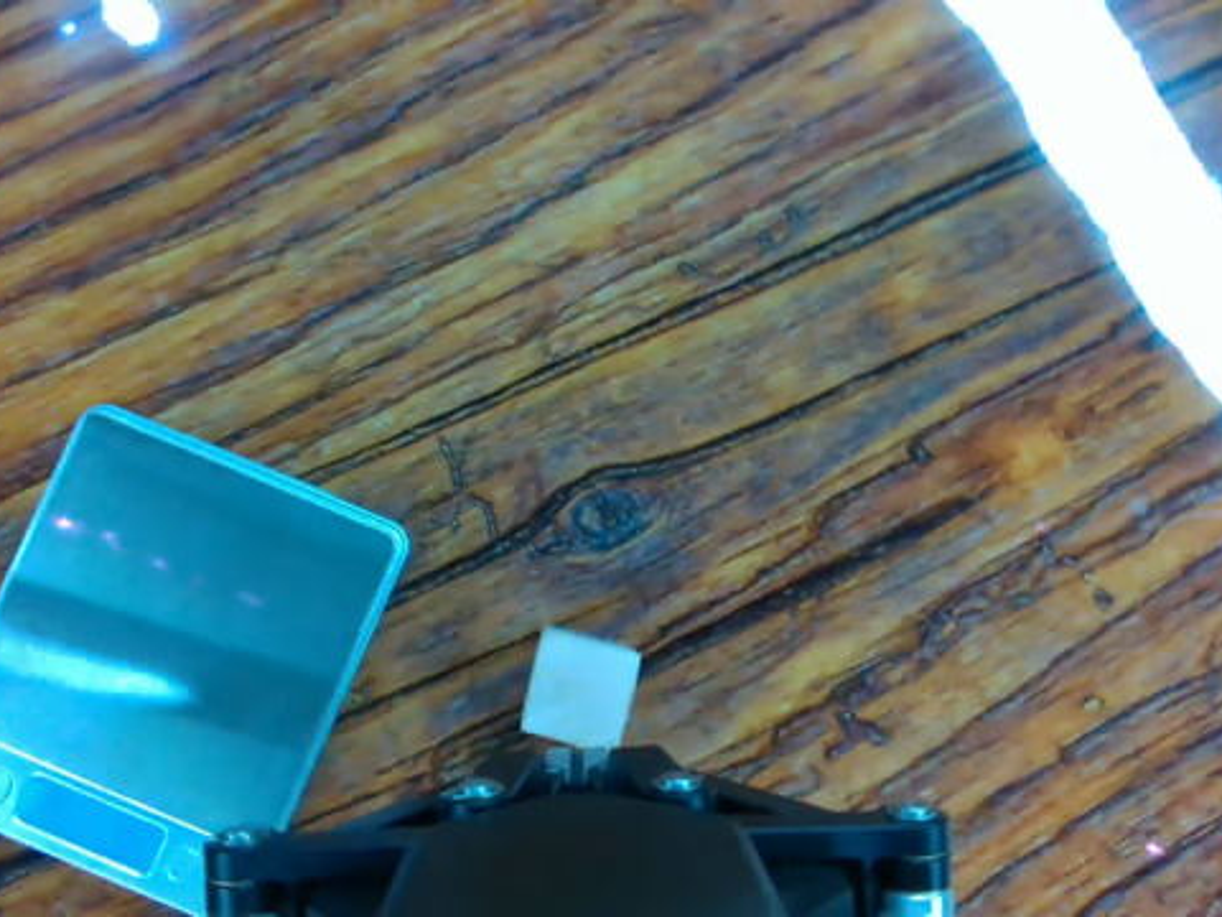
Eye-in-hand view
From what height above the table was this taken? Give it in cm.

33.8

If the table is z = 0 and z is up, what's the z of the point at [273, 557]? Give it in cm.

1.6

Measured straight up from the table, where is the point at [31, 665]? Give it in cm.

1.8

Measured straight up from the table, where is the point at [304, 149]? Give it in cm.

0.0

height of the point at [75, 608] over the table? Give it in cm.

1.7

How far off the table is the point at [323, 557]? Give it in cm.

1.5

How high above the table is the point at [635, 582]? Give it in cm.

0.0

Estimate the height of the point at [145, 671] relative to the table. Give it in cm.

1.6

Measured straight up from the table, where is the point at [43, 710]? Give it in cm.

1.8

